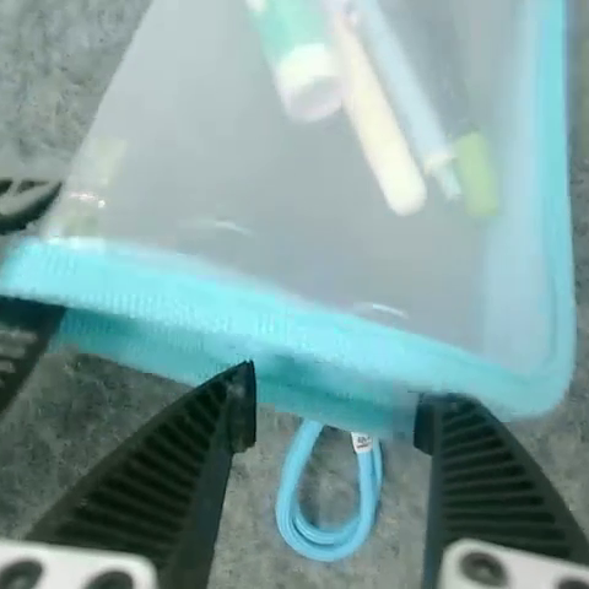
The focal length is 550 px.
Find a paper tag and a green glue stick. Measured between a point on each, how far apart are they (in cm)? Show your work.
Paper tag: pixel (358, 447), depth ≈ 21.7 cm
Green glue stick: pixel (292, 30), depth ≈ 18.5 cm
Offset in the image plane ≈ 15.0 cm
Depth offset = 21.7 − 18.5 = 3.2 cm
Distance = √(offset in the image plane² + depth offset²) = √(15.0² + 3.2²) = 15.3 cm
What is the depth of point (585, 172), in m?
0.22
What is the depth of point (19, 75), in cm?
20.6
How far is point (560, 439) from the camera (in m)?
0.22
